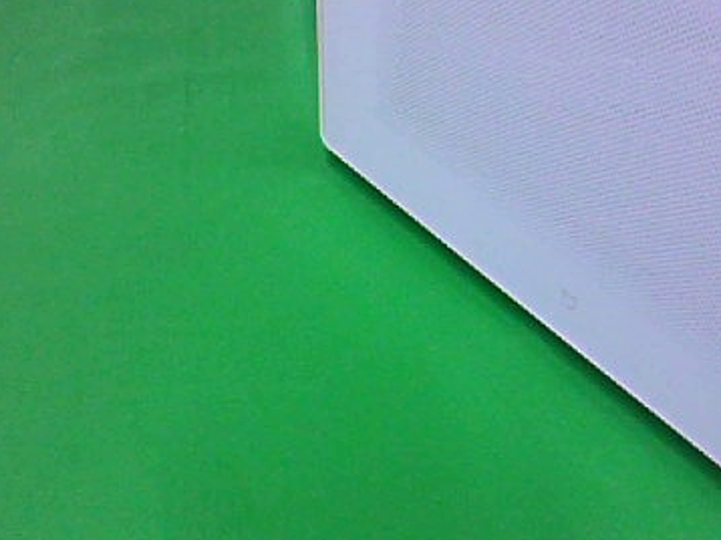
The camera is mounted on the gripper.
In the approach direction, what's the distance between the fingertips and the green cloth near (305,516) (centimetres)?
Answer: Roughly 24.7 cm ahead of the tips.
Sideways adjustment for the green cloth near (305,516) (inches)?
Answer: Just about 0.7 in to the left.
